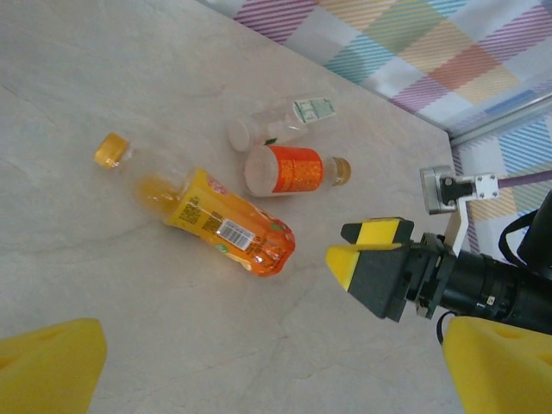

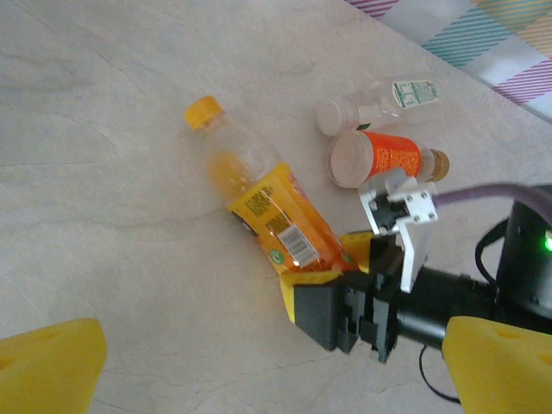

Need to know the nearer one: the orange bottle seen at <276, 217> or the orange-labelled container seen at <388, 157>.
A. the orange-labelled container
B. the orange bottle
B
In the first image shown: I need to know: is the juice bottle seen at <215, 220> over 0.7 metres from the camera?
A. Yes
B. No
B
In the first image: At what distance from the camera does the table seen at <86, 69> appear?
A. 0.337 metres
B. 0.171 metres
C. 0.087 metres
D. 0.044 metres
A
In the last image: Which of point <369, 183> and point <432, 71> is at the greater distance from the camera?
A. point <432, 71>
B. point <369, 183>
A
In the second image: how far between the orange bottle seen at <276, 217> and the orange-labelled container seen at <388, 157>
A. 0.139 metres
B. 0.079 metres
A
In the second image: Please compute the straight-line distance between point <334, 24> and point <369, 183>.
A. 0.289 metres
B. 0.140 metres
A
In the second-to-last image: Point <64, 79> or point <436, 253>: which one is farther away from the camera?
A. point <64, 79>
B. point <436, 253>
A
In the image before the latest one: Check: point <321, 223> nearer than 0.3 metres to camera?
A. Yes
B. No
B
